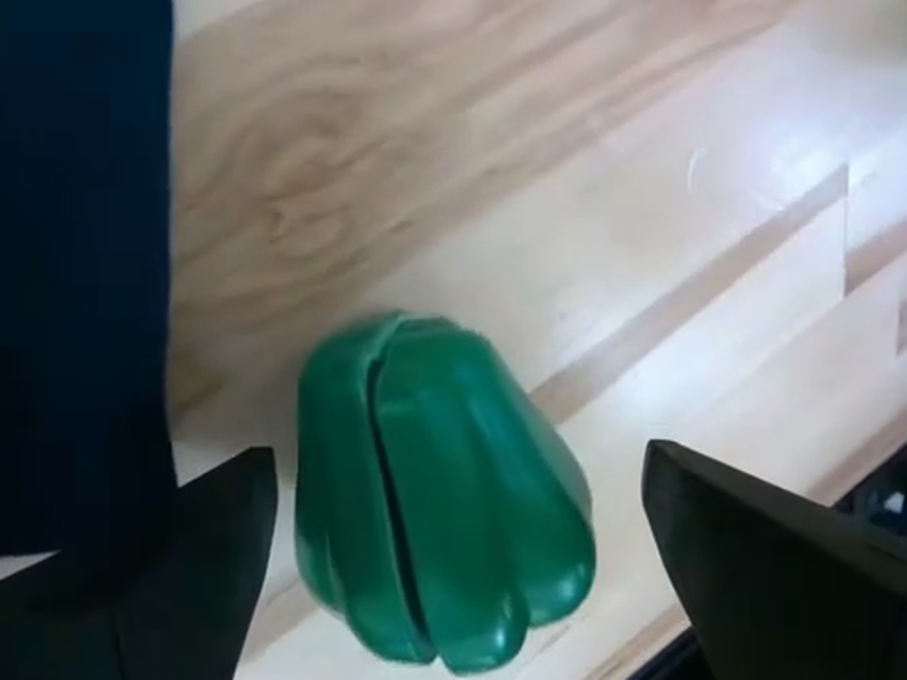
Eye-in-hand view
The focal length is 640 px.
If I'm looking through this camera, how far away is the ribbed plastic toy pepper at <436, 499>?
8.7 cm
